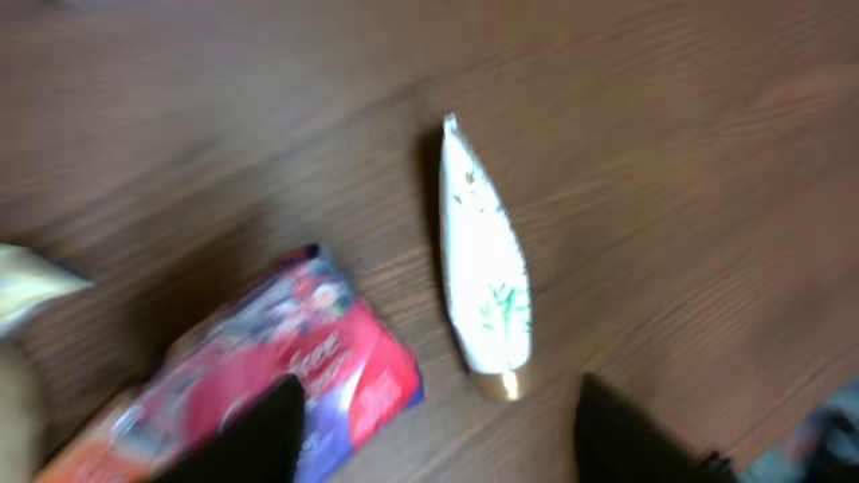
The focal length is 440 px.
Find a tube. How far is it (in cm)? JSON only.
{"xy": [487, 287], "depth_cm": 31.2}
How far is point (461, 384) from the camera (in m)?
0.361
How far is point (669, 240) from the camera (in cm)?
43.7
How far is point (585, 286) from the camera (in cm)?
40.2
